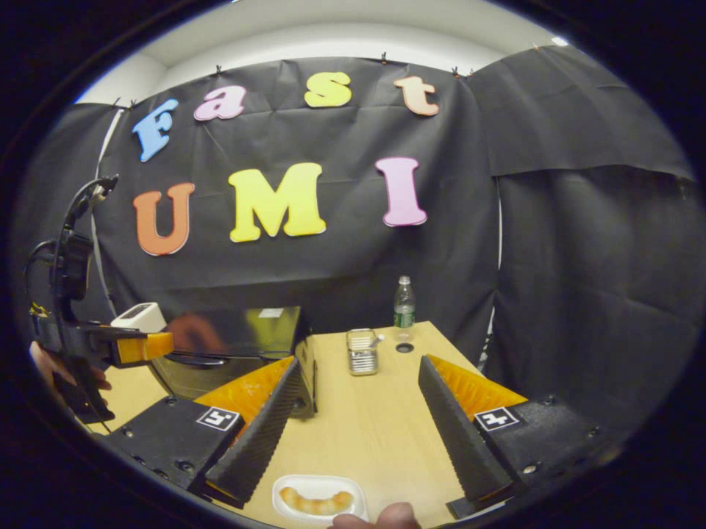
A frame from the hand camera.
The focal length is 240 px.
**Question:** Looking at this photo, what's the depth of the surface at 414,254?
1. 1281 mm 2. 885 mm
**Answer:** 2. 885 mm

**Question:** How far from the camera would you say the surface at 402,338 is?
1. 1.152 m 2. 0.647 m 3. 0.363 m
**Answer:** 2. 0.647 m

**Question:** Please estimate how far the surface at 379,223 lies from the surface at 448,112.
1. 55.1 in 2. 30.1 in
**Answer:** 2. 30.1 in

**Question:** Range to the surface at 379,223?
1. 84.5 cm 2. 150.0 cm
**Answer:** 1. 84.5 cm

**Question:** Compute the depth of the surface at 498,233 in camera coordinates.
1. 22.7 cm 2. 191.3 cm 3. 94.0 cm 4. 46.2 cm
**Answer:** 3. 94.0 cm

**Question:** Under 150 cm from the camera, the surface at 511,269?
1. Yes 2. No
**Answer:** 1. Yes

